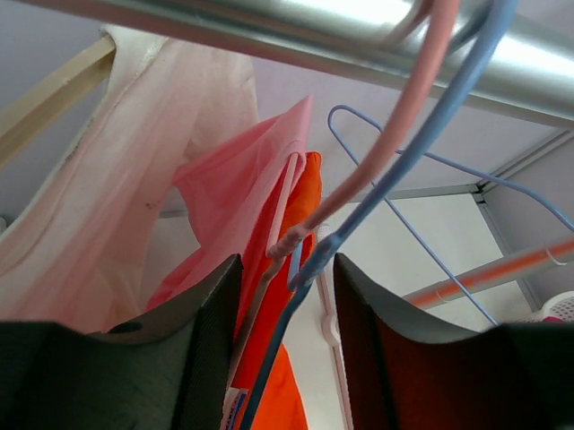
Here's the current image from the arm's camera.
<question>Pick the nearer of the point at (537, 146) and the point at (65, 47).</question>
<answer>The point at (65, 47).</answer>
<question>What's the distance from my viewpoint to the point at (481, 158)? A rough figure will do.</question>
<answer>Roughly 792 mm.</answer>
<question>how far away is the point at (195, 413) from the camera in this shot
A rough figure will do.</question>
<answer>Roughly 78 mm.</answer>
<question>Compared with the point at (117, 176), is the point at (320, 393) farther from the camera?</question>
<answer>Yes.</answer>
<question>i need the depth for the point at (431, 246)
A rough figure will do.</question>
<answer>Roughly 774 mm.</answer>
<question>Distance, the point at (320, 393) to the point at (481, 158)? A rough figure will do.</question>
<answer>Roughly 618 mm.</answer>
